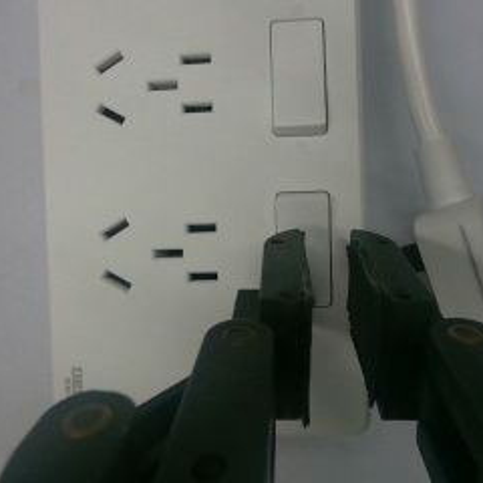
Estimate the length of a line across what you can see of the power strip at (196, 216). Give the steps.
Actual size ≈ 8.4 cm
Edge pixels: (50, 220), (362, 213)
Size in pixels = √((362 − 50)² + (220 − 213)²) = 312 px
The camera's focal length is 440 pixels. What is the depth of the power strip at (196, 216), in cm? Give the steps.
Distance = focal length × actual size ÷ size in pixels = 440 × 8.4 ÷ 312 = 11.8 cm
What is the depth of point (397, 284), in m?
0.076
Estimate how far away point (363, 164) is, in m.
0.113
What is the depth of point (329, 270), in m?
0.104
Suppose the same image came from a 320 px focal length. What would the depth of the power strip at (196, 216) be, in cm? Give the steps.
Distance = focal length × actual size ÷ size in pixels = 320 × 8.4 ÷ 312 = 8.6 cm
